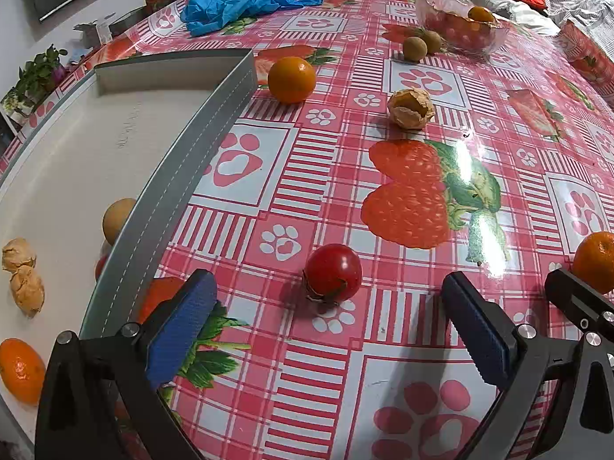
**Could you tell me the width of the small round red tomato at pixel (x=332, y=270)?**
22 mm.

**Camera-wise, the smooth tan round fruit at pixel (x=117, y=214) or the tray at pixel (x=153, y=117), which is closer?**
The smooth tan round fruit.

